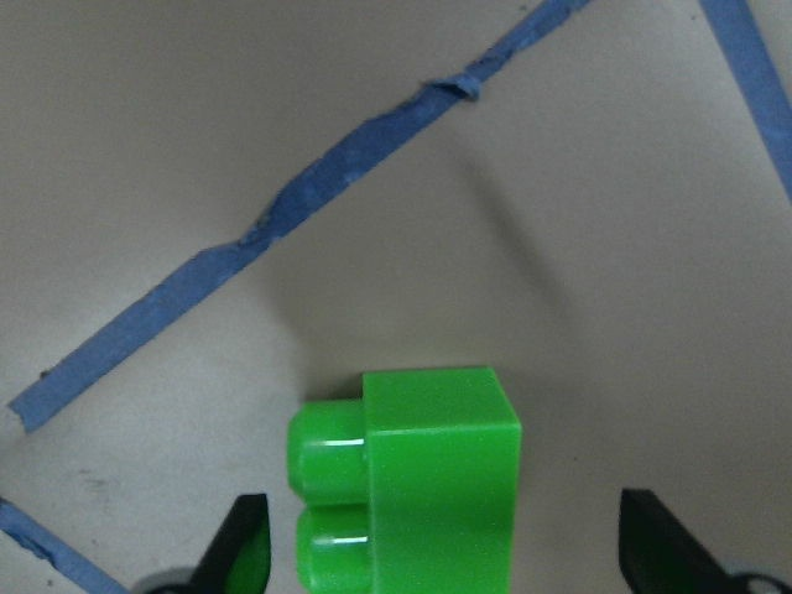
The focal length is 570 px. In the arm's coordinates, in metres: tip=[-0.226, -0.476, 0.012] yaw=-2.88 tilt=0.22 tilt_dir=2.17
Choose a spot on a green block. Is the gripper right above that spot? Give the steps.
Green block: at (408, 484)
Spot straight below the gripper: (442, 508)
Error right in the picture ≈ -0.010 m
Error up in the picture ≈ 0.018 m
Picture right, in the arm's axes = (cos(yaw), sin(yaw)) = (cos(-2.88), sin(-2.88)) = (-0.966, -0.259)
Picture up, in the arm's axes = (-sin(yaw), cos(yaw)) = (0.259, -0.966)
Move = error right · picture right + error up · picture up = -0.010 · (-0.966, -0.259) + 0.018 · (0.259, -0.966) = (0.014, -0.015) m
New position = tip + move = (-0.226, -0.476) + (0.014, -0.015) = (-0.212, -0.491) m
Length of the move = √(0.014² + (-0.015)²) = 0.021 m
Lined up (within 0.02 m)? 0.021 ≥ 0.02, so no
